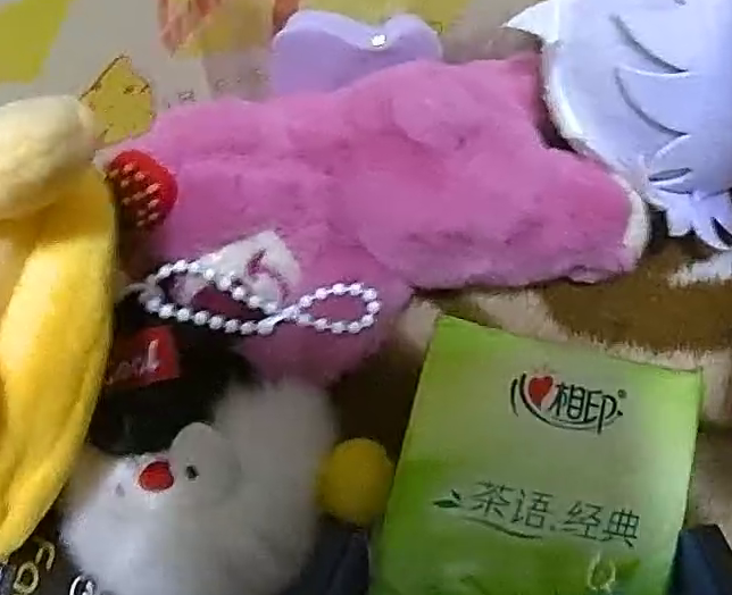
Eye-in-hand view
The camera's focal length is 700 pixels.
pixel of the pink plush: (397, 202)
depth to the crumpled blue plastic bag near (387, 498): No crumpled blue plastic bag in view
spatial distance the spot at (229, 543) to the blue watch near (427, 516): Blue watch not found
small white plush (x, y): (192, 509)
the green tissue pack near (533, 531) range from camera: 10.5cm
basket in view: Nope
